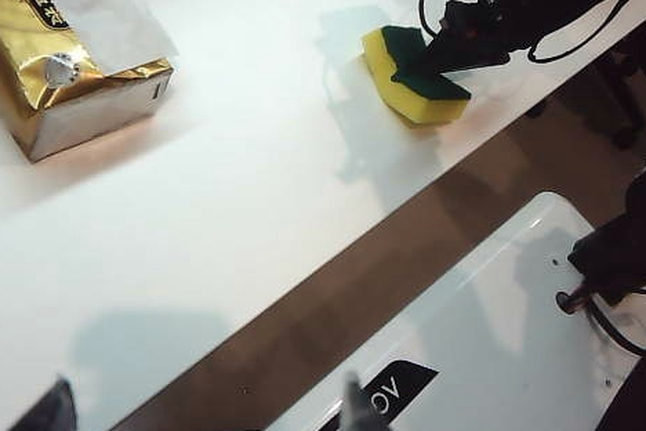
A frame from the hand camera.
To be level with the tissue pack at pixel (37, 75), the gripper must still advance 29.0 cm.
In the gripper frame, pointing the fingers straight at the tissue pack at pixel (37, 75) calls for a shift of 13.3 cm to the left and 6.4 cm down.
